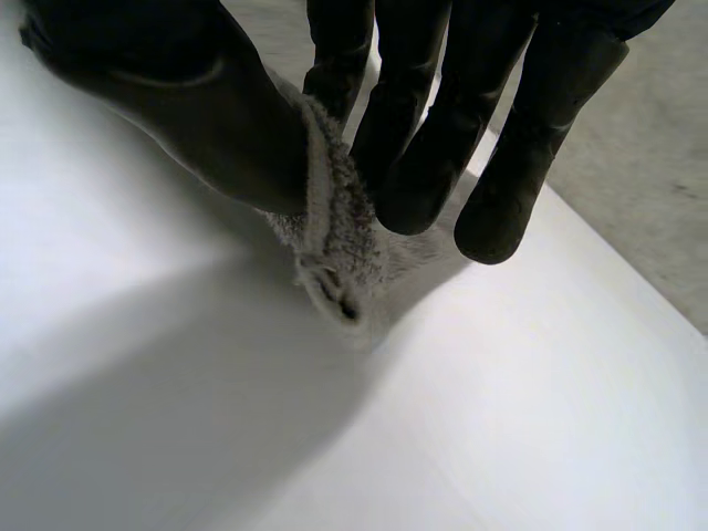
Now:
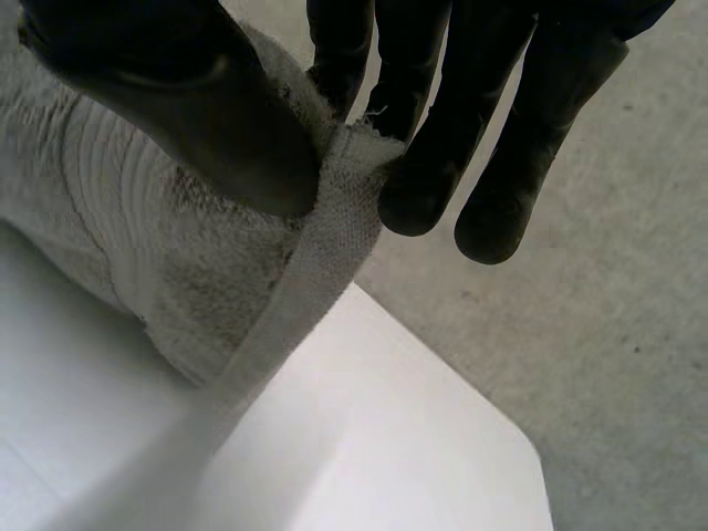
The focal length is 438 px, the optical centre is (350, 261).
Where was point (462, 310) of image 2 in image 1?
[671, 207]
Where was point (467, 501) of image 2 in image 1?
[682, 414]
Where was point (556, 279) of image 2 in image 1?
out of view
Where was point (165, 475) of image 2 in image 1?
[388, 311]
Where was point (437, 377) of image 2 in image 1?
[629, 282]
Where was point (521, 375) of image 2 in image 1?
out of view
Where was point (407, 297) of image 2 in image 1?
[597, 189]
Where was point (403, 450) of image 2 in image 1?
[609, 345]
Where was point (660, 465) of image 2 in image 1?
out of view
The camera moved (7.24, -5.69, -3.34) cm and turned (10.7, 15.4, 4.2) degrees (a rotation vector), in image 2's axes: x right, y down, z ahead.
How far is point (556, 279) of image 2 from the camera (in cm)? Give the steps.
Same point in image 1: out of view, so can't triangulate
Depth ≈ 64.1 cm
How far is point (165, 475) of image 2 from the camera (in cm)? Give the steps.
Same point in image 1: (388, 311)
Lens distortion: small
Without the rotation = (388, 311) rotated by (-10.7, -15.4, -4.2) degrees = (275, 400)
Parallax in x = 275 - 165 = 110 px
Pixels from centre = 275 - 350 = -75 px
Depth = (focal length * move right - pixels from centre * move ahead) / parallax = (438 * 7.24 - (-75) * (-3.34)) / 110 = (3171.12 - 250.5) / 110 = 2920.62 / 110 = 26.6 cm
